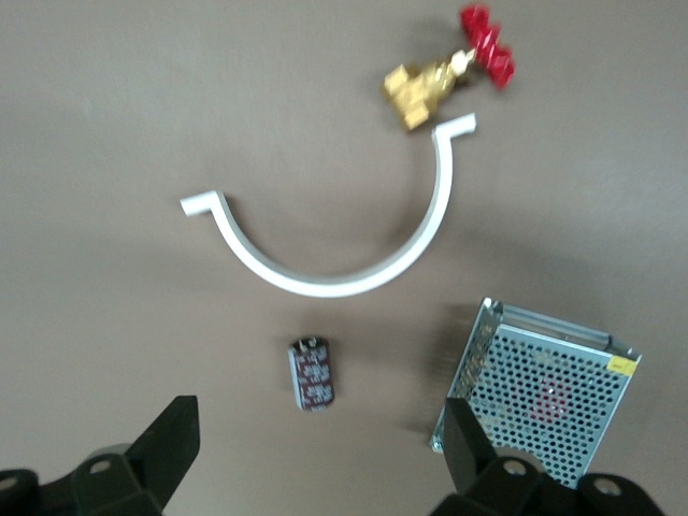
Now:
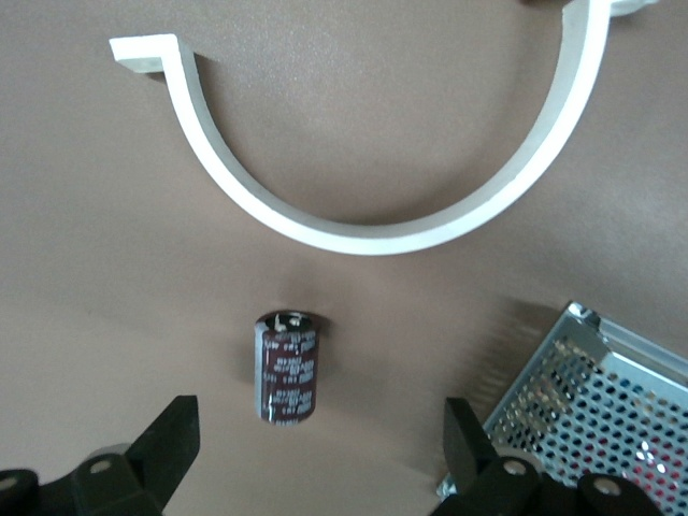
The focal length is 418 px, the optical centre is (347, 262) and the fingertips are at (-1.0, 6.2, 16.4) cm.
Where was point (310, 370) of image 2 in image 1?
[327, 372]
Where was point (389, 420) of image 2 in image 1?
[386, 398]
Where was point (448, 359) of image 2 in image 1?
[415, 350]
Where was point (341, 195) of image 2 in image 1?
[326, 259]
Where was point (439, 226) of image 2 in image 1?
[387, 268]
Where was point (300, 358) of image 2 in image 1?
[319, 365]
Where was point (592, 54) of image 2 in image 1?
[446, 161]
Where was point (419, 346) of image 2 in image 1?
[394, 344]
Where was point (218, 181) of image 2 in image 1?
[250, 266]
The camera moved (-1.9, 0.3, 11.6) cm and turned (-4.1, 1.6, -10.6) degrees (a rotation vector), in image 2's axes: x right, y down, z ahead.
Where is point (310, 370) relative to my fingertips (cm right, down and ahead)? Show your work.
In image 1: (327, 372)
Lens distortion: small
Without the rotation = (327, 372) rotated by (4.1, -1.6, 10.6) degrees = (299, 334)
Disparity in y = 334 - 370 = -36 px
Pixels from centre = 334 - 262 = 72 px
Depth = (focal length * move down - pixels from centre * move ahead) / disparity = (418 * 0.3 - 72 * 11.6) / (-36) = (125.4 - 835.2) / (-36) = -709.8 / (-36) = 19.7 cm
Right of the camera = (x - centre x) * depth / focal length = (310 - 347) * 19.7 / 418 = -1.7 cm
Down from the camera = (y - centre y) * depth / focal length = (370 - 262) * 19.7 / 418 = 5.1 cm
Offset = (right, down, depth) - fingertips = (-1.7, 5.1, 19.7) - (-1.0, 6.2, 16.4) = (-0.7, -1.1, 3.3) cm
Between the fingers? no
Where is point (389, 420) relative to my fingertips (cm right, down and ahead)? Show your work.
In image 1: (386, 398)
Lens distortion: small
Without the rotation = (386, 398) rotated by (4.1, -1.6, 10.6) degrees = (351, 369)
Disparity in y = 369 - 420 = -51 px
Pixels from centre = 369 - 262 = 107 px
Depth = (focal length * move down - pixels from centre * move ahead) / disparity = (418 * 0.3 - 107 * 11.6) / (-51) = (125.4 - 1241.2) / (-51) = -1115.8 / (-51) = 21.9 cm
Right of the camera = (x - centre x) * depth / focal length = (389 - 347) * 21.9 / 418 = 2.2 cm
Down from the camera = (y - centre y) * depth / focal length = (420 - 262) * 21.9 / 418 = 8.3 cm
Offset = (right, down, depth) - fingertips = (2.2, 8.3, 21.9) - (-1.0, 6.2, 16.4) = (3.2, 2.1, 5.5) cm
Between the fingers? no
